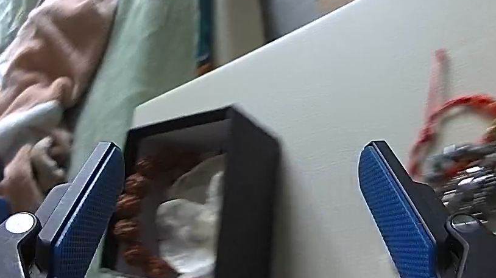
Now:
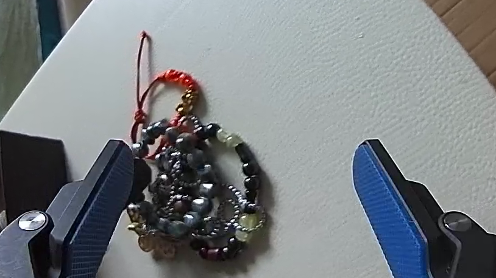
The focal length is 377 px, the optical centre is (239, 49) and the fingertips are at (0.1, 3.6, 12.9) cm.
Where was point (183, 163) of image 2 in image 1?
[495, 189]
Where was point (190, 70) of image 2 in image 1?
out of view
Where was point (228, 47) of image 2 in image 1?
out of view
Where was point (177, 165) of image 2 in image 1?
[485, 190]
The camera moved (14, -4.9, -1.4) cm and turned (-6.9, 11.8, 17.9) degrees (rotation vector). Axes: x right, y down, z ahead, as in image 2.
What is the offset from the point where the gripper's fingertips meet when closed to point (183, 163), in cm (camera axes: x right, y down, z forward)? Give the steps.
In image 1: (495, 189)
Lens distortion: too large to triangulate
Estimated depth ≈ 19.6 cm
Right of the camera ≈ -3.0 cm
Down from the camera ≈ 6.2 cm
From the fingertips = (right, down, depth) - fingertips = (-3.0, 6.2, 19.6) - (0.1, 3.6, 12.9) = (-3.1, 2.6, 6.7) cm
If I closed now, would that point be between the fingertips? no
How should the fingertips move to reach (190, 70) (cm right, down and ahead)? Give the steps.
In image 1: out of view, so can't triangulate
Estimated depth ≈ 22.0 cm
Right of the camera = (x - centre x) · depth / focal length = (190 - 239) · 22.0 / 377 = -2.9 cm
Down from the camera = (y - centre y) · depth / focal length = (70 - 49) · 22.0 / 377 = 1.2 cm
From the fingertips = (right, down, depth) - fingertips = (-2.9, 1.2, 22.0) - (0.1, 3.6, 12.9) = (-3.0, -2.4, 9.1) cm
If I closed now, would that point be between the fingertips? no
